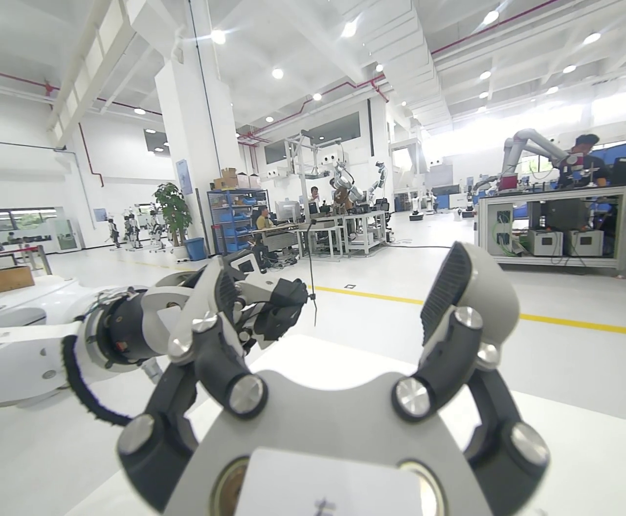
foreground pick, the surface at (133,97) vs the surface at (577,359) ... surface at (577,359)
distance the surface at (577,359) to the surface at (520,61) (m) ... 7.08
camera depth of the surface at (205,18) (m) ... 4.20
